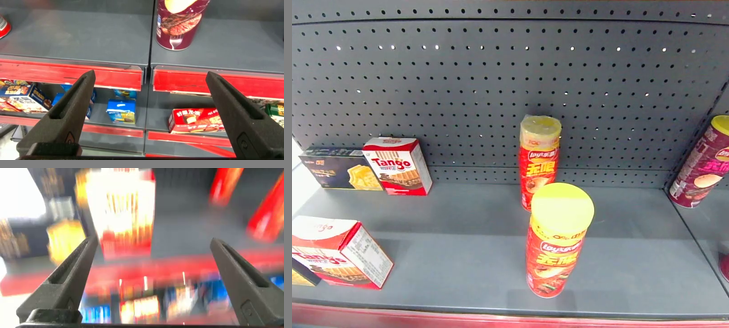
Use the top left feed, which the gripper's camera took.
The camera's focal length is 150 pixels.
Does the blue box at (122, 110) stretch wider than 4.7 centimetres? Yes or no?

Yes.

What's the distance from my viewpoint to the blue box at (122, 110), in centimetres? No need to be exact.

48 centimetres.

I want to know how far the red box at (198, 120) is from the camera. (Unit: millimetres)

471 millimetres.

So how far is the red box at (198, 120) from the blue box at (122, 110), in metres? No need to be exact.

0.25 metres.

